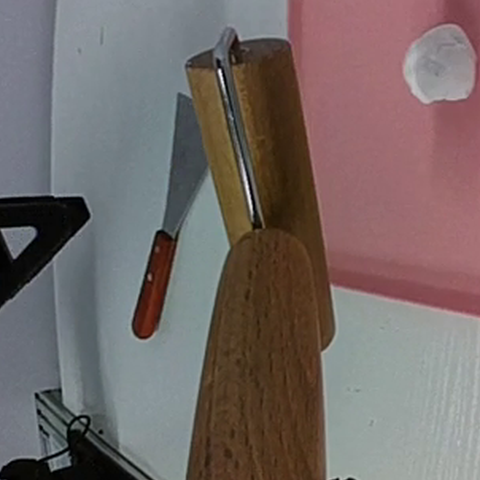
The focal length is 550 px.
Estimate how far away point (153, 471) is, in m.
0.58
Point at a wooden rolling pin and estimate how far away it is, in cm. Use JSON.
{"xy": [256, 464], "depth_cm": 8.6}
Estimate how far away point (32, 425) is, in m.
0.78
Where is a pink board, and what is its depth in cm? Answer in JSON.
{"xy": [476, 205], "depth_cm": 29.0}
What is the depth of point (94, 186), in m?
0.63
